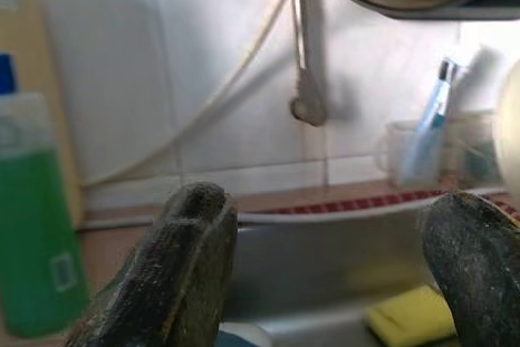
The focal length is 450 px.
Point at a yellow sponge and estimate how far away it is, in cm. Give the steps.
Position in the image: (413, 319)
Edge pixels: (400, 295), (417, 345)
Span in pixels = sqrt((417 - 400)^2 + (345 - 295)^2) = 53 px
Physical span: about 6.6 cm
Distance = focal length * physical span / span in pixels = 450 * 6.6 / 53 = 56.0 cm
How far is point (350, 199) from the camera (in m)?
0.570
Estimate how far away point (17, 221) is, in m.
0.304
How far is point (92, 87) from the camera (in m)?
0.530
